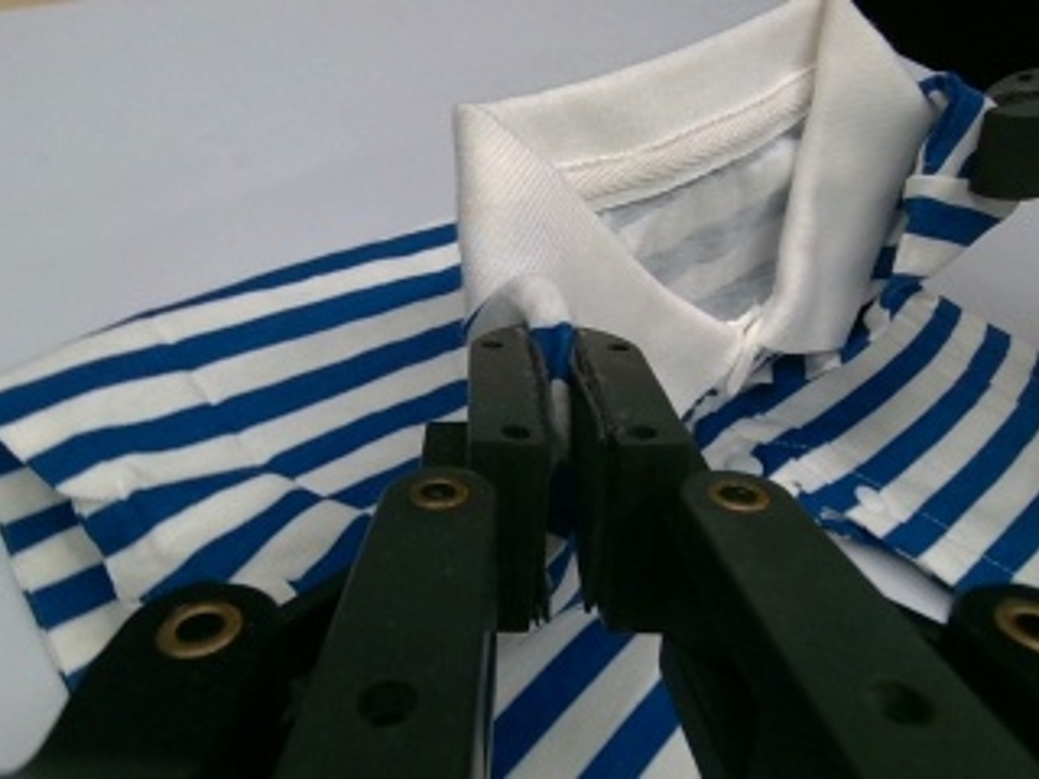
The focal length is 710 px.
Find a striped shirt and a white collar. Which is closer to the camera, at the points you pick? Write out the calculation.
Striped shirt: at (189, 446), depth ≈ 16.0 cm
White collar: at (573, 147), depth ≈ 13.0 cm
Depths: 13.0 < 16.0
Closer: white collar
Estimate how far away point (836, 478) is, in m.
0.197
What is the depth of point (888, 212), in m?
0.180
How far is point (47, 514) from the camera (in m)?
0.150
